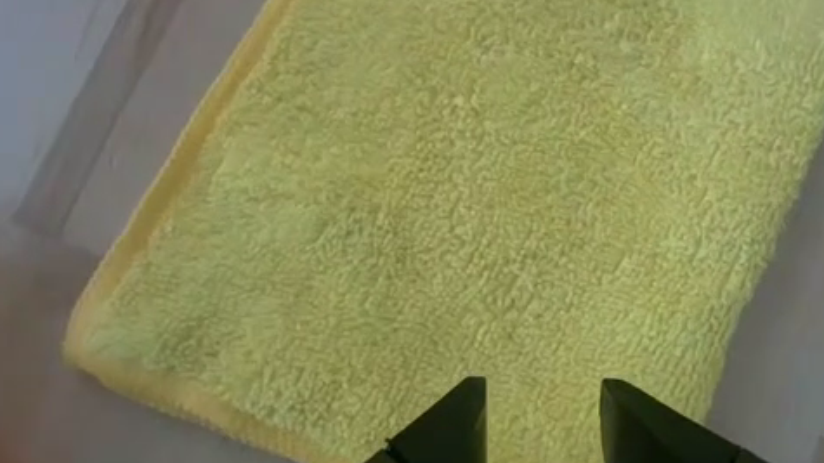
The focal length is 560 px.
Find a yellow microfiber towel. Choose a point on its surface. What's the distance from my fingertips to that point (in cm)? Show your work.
Where the fingertips would meet: at (546, 402), depth ≈ 11.0 cm
Yellow microfiber towel: at (476, 188), depth ≈ 15.1 cm
Forward = object depth - fingertip depth = 15.1 - 11.0 = 4.1 cm
Right of the fingertips ≈ -1.5 cm
Down from the fingertips ≈ -5.0 cm
Total distance = √(forward² + right² + down²) = √(4.1² + (-1.5)² + (-5.0)²) = 6.6 cm
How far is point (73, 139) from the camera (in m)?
0.140
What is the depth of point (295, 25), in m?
0.148
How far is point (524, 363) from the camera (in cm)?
14.9
